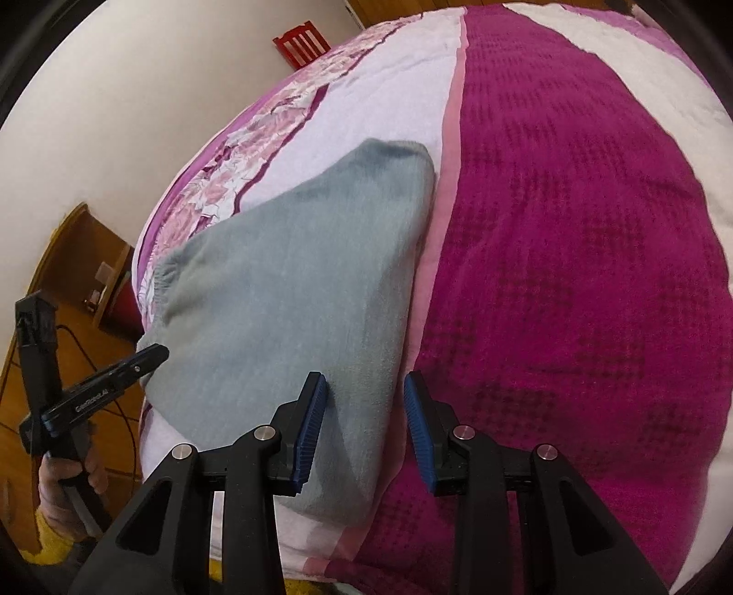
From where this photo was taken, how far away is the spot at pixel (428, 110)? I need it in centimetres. The spot at pixel (428, 110) sits about 17.9 centimetres away.
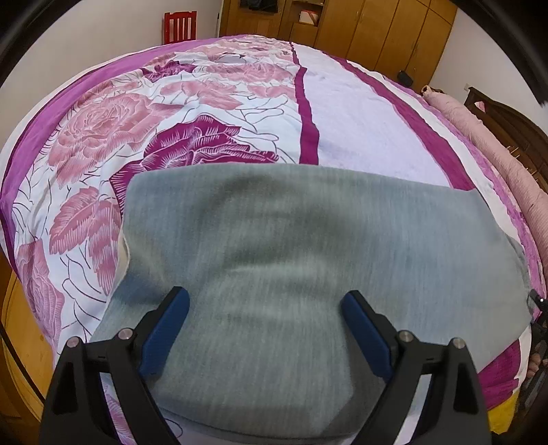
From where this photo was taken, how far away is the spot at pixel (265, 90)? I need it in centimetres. The spot at pixel (265, 90) sits about 20.7 centimetres away.
